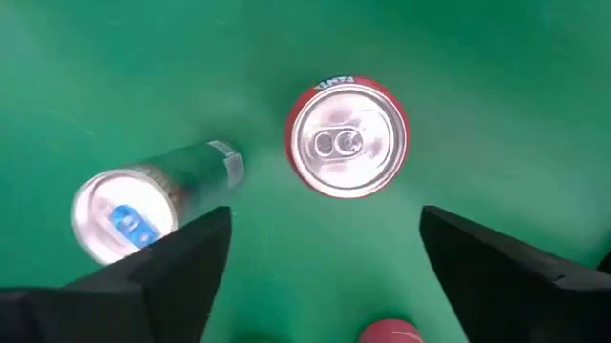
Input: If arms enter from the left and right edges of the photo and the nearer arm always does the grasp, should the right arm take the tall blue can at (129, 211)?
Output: no
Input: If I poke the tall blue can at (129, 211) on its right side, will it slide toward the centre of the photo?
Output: no
